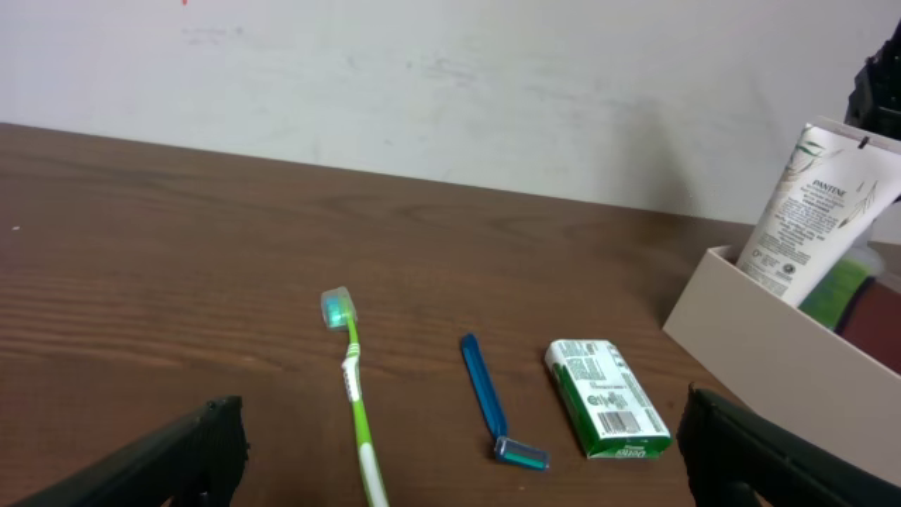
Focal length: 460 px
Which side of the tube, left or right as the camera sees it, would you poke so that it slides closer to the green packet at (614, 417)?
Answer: right
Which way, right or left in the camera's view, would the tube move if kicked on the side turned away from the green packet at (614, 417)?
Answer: left
